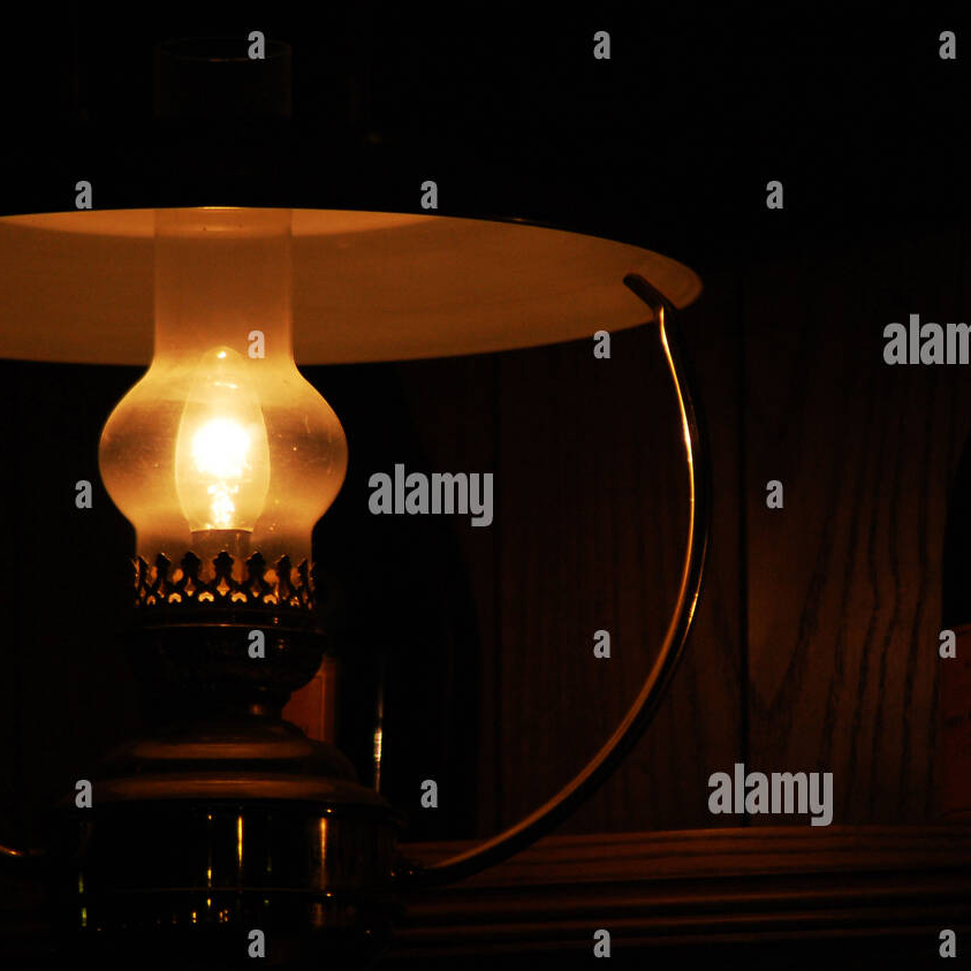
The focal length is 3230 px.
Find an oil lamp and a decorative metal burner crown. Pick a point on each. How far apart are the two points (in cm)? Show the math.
Oil lamp: at (240, 518), depth ≈ 120.6 cm
Decorative metal burner crown: at (222, 583), depth ≈ 119.7 cm
Offset in the image plane ≈ 2.5 cm
Depth offset = 120.6 - 119.7 = 0.9 cm
Distance = √(offset in the image plane² + depth offset²) = √(2.5² + 0.9²) = 2.7 cm
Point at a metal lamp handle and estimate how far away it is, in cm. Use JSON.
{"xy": [660, 665], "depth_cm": 116.5}
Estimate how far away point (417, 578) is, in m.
1.57
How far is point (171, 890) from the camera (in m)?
1.15
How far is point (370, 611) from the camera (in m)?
1.56
